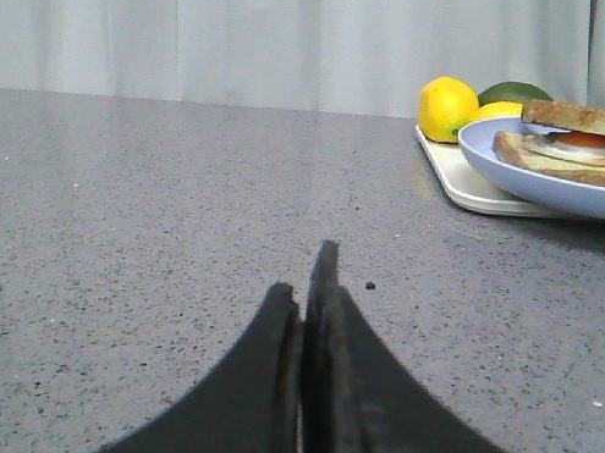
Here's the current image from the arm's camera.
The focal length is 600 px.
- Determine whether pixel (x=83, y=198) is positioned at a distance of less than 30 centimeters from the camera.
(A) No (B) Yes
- (A) No
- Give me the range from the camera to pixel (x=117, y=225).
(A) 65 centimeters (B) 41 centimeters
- (B) 41 centimeters
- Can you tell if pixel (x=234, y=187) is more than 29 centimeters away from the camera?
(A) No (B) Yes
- (B) Yes
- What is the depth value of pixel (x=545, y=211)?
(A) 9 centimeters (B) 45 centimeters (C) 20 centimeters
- (B) 45 centimeters
